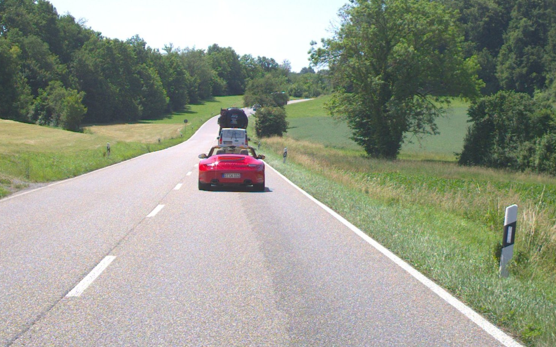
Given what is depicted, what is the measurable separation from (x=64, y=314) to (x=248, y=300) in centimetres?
185

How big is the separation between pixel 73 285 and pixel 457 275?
4022 millimetres

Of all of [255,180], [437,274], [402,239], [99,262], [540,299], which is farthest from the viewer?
[255,180]

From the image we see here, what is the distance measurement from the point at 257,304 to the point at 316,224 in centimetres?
1067

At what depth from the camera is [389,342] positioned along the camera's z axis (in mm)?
9600

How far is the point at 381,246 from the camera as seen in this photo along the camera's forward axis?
1809cm

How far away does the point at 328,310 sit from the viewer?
37.1ft

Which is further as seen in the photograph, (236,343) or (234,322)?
(234,322)

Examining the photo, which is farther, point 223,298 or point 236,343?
point 223,298

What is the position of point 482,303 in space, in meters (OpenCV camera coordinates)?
(1.88, 1.19, 11.82)

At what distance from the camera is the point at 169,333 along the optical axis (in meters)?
9.96

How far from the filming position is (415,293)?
12.7 m

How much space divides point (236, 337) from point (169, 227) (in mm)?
11501

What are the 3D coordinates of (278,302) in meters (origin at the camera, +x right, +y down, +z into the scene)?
(0.00, 1.18, 11.84)

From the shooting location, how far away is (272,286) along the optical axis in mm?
13178

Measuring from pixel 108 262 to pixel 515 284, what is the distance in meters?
5.15

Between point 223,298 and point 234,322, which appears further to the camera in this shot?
point 223,298

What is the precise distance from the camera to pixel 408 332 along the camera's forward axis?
33.2ft

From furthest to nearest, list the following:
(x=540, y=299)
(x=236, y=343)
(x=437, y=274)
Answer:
(x=437, y=274) → (x=540, y=299) → (x=236, y=343)

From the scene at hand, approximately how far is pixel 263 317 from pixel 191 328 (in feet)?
2.42

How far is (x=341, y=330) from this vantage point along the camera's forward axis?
10.2 m

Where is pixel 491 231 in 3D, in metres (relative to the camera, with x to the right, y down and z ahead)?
(3.99, 1.07, 23.99)

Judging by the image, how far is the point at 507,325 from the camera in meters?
10.7
